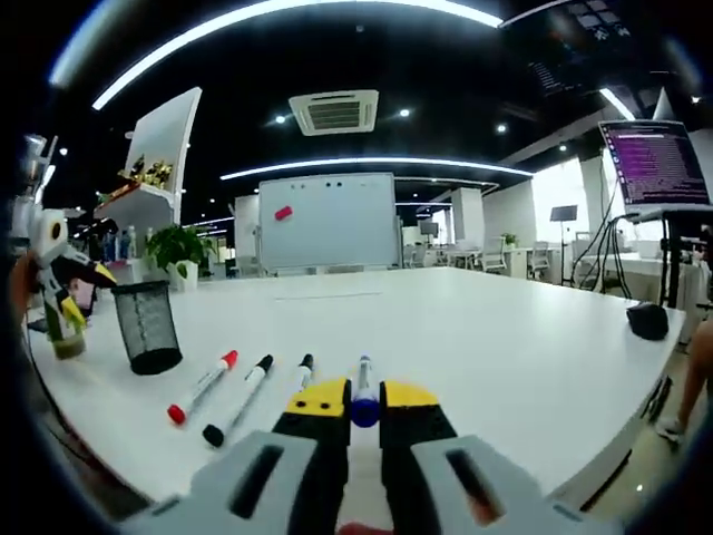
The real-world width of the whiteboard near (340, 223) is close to 572mm.
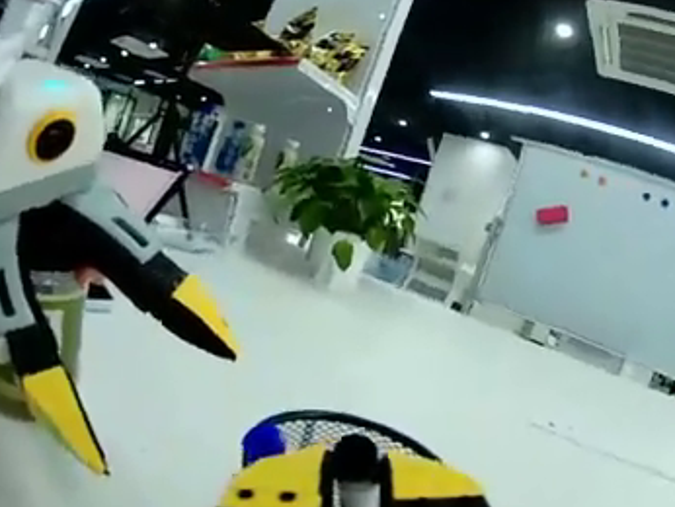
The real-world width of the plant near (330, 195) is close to 173mm.
